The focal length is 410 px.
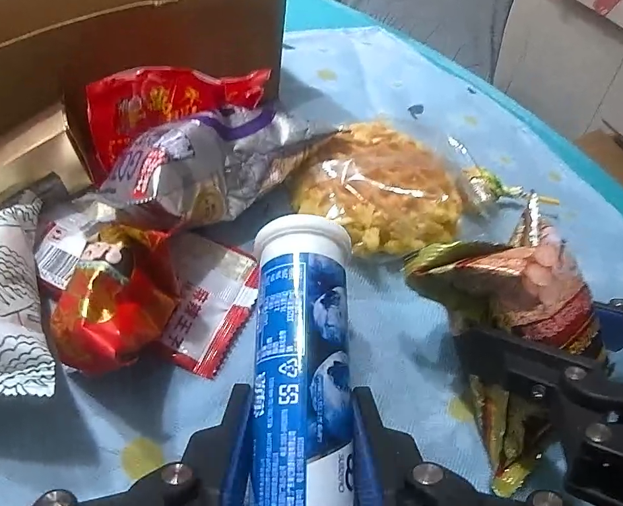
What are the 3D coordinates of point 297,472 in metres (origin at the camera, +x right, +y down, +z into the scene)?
(-0.003, 0.053, 0.088)

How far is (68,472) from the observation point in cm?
10.6

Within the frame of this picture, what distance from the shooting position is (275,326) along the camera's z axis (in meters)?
0.11

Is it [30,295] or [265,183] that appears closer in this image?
[30,295]

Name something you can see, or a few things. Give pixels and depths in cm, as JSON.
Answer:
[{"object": "box", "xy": [88, 37], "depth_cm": 15.9}, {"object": "glossy blue tube", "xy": [299, 426], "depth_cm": 9.4}]

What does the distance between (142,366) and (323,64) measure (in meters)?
0.29

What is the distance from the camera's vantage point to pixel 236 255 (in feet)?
0.57

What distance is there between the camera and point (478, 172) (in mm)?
217

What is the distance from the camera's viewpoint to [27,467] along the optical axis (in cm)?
10.3

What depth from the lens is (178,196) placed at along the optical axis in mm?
137

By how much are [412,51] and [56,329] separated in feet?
1.33

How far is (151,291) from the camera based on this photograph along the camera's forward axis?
0.13 metres

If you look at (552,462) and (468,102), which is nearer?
(552,462)

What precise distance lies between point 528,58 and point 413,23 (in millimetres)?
863

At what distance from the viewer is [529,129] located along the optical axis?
0.982ft

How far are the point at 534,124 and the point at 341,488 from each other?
356 millimetres

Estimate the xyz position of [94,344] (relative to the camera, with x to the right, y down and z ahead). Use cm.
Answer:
(-6.3, 2.5, 10.3)

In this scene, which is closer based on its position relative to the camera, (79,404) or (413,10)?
(79,404)
